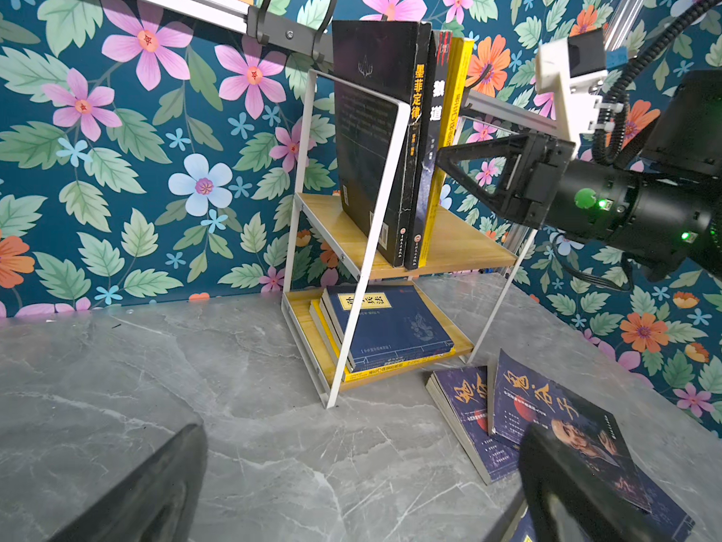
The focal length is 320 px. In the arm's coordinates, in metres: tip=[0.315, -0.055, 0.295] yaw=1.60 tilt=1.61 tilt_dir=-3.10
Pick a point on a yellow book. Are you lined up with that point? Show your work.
Yellow book: at (463, 46)
Where the gripper would land, going straight down: below the picture
Error right in the picture ≈ 0.053 m
Error up in the picture ≈ 0.237 m
Picture right, in the arm's axes = (cos(yaw), sin(yaw)) = (cos(1.60), sin(1.60)) = (-0.029, 1.000)
Picture up, in the arm's axes = (-sin(yaw), cos(yaw)) = (-1.000, -0.029)
Move = error right × picture right + error up × picture up = 0.053 × (-0.029, 1.000) + 0.237 × (-1.000, -0.029) = (-0.239, 0.046) m
New position = tip + move = (0.315, -0.055) + (-0.239, 0.046) = (0.076, -0.009) m
Distance to move = √((-0.239)² + 0.046²) = 0.243 m
Lined up (within 0.02 m)? 0.243 ≥ 0.02, so no
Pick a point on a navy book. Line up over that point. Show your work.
Navy book: at (457, 386)
Where the gripper would land, going straight down: below the picture
Error right in the picture ≈ 0.207 m
Error up in the picture ≈ 0.304 m
Picture right, in the arm's axes = (cos(yaw), sin(yaw)) = (cos(1.60), sin(1.60)) = (-0.029, 1.000)
Picture up, in the arm's axes = (-sin(yaw), cos(yaw)) = (-1.000, -0.029)
Move = error right × picture right + error up × picture up = 0.207 × (-0.029, 1.000) + 0.304 × (-1.000, -0.029) = (-0.310, 0.198) m
New position = tip + move = (0.315, -0.055) + (-0.310, 0.198) = (0.005, 0.143) m
Distance to move = √((-0.310)² + 0.198²) = 0.368 m
Lined up before the move (within 0.02 m)? 0.368 ≥ 0.02, so no
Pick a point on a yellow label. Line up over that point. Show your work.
Yellow label: at (374, 299)
Where the gripper would land, going straight down: below the picture
Error right in the picture ≈ 0.063 m
Error up in the picture ≈ 0.385 m
Picture right, in the arm's axes = (cos(yaw), sin(yaw)) = (cos(1.60), sin(1.60)) = (-0.029, 1.000)
Picture up, in the arm's axes = (-sin(yaw), cos(yaw)) = (-1.000, -0.029)
Move = error right × picture right + error up × picture up = 0.063 × (-0.029, 1.000) + 0.385 × (-1.000, -0.029) = (-0.387, 0.052) m
New position = tip + move = (0.315, -0.055) + (-0.387, 0.052) = (-0.072, -0.003) m
Distance to move = √((-0.387)² + 0.052²) = 0.390 m
Lined up before the move (within 0.02 m)? 0.390 ≥ 0.02, so no
